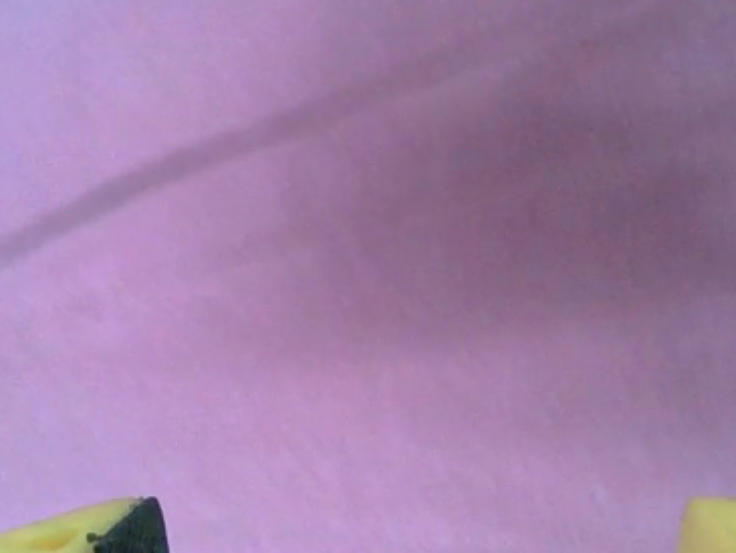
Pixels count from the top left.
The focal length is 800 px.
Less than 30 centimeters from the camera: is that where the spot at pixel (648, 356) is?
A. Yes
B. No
A
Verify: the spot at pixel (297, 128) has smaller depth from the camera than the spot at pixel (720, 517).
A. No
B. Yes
A
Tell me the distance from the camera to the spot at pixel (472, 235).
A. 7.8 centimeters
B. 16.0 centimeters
B
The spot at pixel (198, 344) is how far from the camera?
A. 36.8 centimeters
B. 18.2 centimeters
B
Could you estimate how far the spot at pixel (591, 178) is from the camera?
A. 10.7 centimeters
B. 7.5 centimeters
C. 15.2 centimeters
C
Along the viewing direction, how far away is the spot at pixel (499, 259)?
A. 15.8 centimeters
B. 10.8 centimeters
A
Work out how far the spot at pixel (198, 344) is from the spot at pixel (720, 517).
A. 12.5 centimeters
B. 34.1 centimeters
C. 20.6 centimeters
A
